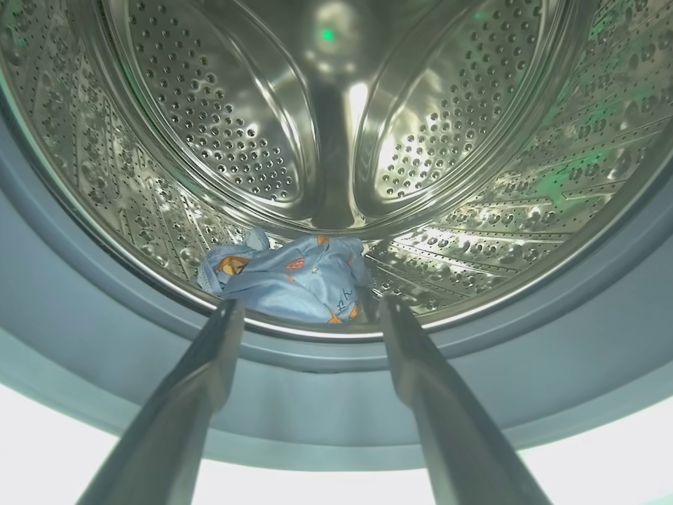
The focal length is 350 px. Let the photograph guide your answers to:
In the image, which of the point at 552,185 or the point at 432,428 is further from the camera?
the point at 552,185

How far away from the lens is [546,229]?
358 mm

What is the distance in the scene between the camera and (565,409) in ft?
0.543

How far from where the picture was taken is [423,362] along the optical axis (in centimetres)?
8.7

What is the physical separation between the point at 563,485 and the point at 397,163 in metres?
0.346

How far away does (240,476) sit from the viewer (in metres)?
0.180

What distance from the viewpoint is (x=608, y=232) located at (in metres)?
0.186

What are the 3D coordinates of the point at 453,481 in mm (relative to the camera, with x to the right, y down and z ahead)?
(22, 43, 66)

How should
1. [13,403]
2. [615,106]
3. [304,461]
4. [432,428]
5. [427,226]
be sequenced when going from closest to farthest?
1. [432,428]
2. [13,403]
3. [304,461]
4. [615,106]
5. [427,226]

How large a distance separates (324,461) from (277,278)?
155 millimetres

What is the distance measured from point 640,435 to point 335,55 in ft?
1.256

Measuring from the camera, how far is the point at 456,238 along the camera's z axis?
1.411ft

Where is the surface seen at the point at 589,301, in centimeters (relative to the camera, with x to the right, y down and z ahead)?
(13.0, 2.5, 18.1)

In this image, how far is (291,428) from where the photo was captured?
0.570 feet

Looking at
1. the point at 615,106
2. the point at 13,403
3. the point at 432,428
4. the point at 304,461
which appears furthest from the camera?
the point at 615,106

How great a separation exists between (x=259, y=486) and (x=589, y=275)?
0.678ft

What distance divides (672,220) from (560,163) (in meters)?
0.232

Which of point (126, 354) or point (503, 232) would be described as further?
point (503, 232)

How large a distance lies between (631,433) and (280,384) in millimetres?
189

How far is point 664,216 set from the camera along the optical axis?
0.160m

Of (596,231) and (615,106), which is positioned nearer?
(596,231)

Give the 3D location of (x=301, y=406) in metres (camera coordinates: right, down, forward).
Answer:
(-0.019, 0.081, 0.185)

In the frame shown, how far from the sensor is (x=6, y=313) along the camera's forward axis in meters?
0.108
